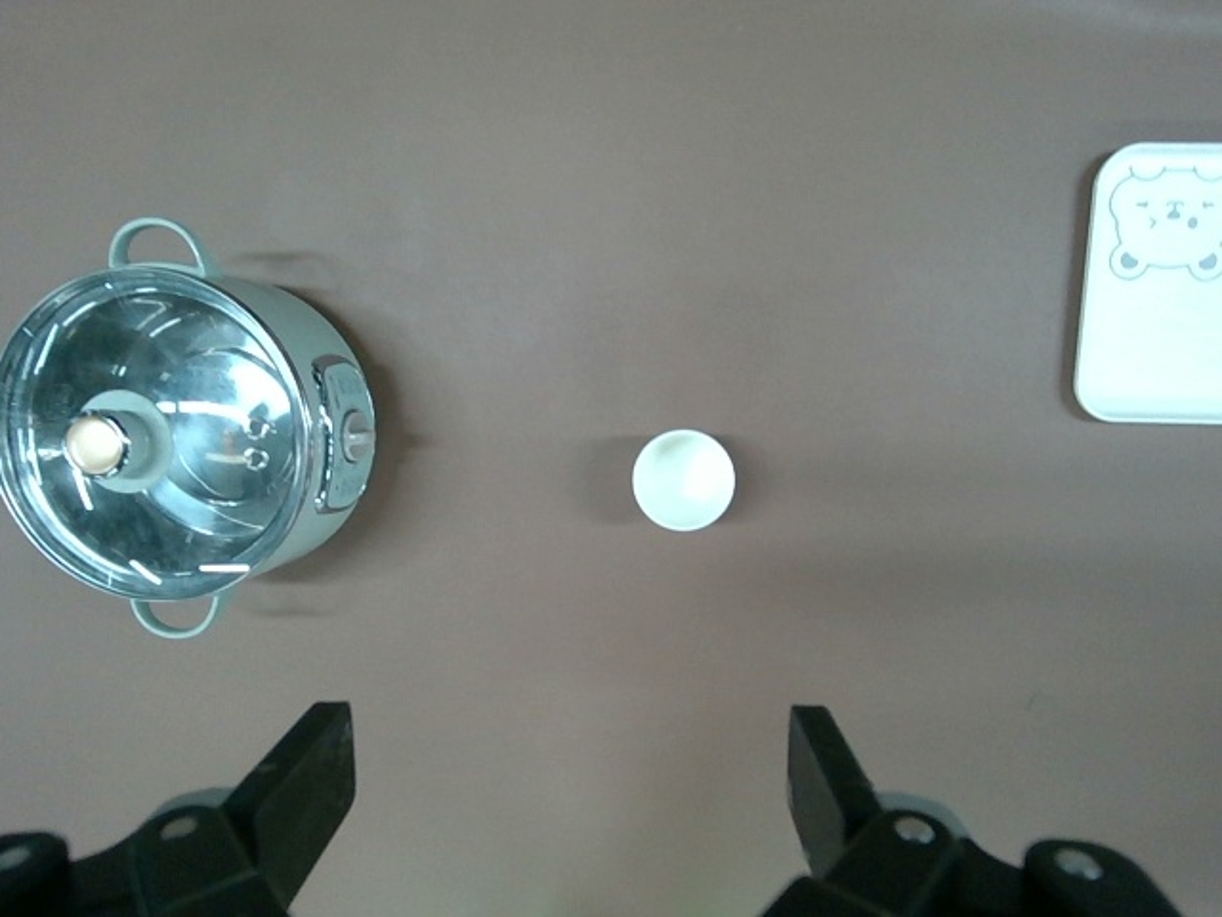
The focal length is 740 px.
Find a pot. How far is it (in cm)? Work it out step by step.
Pixel: (188, 409)
Opposite edges: (48, 556), (302, 302)
Span in the image = √((302 - 48)² + (556 - 302)²) = 359 px
True span ≈ 26.6 cm
Depth = focal length × true span / span in the image = 740 × 26.6 / 359 = 54.8 cm
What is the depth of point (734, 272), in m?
0.622
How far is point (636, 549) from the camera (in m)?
0.656
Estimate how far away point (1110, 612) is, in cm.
63.9
